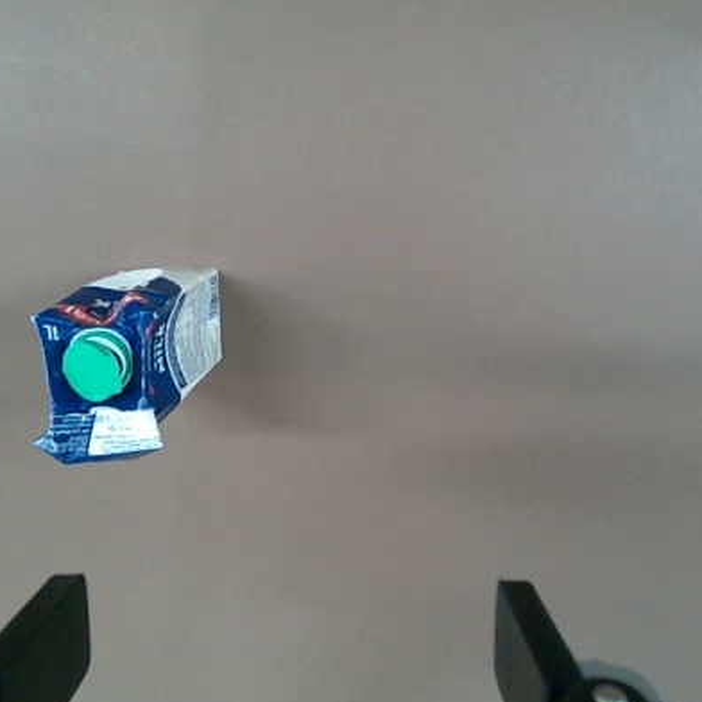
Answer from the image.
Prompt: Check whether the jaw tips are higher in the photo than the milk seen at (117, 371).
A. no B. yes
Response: A

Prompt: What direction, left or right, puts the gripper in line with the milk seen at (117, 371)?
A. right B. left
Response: B

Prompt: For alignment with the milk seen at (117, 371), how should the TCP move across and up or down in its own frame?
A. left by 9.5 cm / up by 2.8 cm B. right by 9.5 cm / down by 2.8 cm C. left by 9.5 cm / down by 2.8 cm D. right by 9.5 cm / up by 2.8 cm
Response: A

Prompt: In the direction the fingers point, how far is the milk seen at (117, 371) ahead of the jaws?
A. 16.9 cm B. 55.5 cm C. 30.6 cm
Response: A

